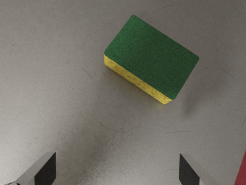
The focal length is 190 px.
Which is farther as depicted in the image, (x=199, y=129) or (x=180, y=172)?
(x=199, y=129)

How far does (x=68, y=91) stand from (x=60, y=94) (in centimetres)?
1.0

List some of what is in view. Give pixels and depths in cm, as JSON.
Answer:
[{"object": "sponge", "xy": [150, 60], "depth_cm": 23.0}]

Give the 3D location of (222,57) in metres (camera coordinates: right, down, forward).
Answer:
(0.145, -0.051, 0.281)

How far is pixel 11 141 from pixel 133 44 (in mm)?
187

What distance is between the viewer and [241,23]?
297mm

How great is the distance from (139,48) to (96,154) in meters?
0.140

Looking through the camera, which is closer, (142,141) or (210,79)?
(142,141)

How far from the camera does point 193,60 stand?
23.5 centimetres

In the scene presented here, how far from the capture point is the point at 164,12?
0.290 m

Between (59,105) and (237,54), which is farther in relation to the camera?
(237,54)

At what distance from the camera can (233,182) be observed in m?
0.244

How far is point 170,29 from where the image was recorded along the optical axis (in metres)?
0.284

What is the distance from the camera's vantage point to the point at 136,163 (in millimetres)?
239

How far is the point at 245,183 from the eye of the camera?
1029 millimetres

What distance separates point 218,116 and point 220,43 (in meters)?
0.108

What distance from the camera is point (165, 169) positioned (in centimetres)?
24.1

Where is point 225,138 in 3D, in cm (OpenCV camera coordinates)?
(13.5, 6.1, 25.5)
